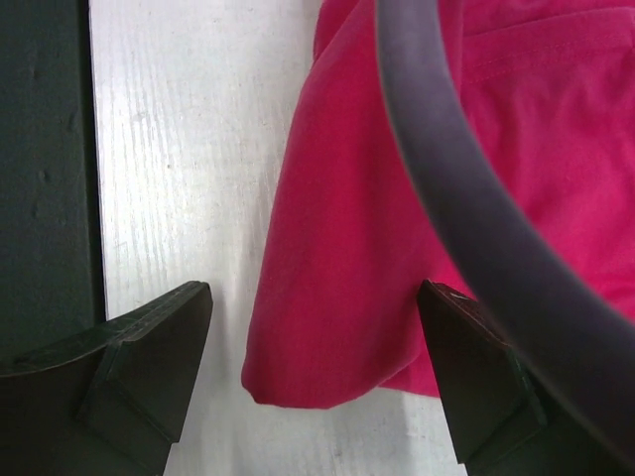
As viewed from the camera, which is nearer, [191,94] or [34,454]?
[34,454]

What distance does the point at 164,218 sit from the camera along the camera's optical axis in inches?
6.39

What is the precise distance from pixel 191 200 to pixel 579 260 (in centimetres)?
17.8

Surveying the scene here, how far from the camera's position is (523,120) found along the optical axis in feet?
0.597

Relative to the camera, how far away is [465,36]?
0.184 meters

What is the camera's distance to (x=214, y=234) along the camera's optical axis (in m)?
0.165

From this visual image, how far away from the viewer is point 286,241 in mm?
125

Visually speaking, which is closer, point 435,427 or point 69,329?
point 69,329

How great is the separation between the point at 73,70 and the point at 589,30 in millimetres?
242

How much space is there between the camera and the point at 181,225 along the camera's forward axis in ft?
0.536

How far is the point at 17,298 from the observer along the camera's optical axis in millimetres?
148

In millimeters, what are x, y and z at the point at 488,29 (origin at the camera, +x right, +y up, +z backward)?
(84, 100, -187)

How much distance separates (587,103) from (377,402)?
0.576 ft

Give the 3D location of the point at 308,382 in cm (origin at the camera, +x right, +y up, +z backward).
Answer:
(-0.2, -4.7, -12.5)

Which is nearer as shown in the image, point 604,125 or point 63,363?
point 63,363

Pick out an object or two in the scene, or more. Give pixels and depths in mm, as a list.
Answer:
- t-shirt (337,248): 121 mm

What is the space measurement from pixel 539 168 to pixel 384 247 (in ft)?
0.346

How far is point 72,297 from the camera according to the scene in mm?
152
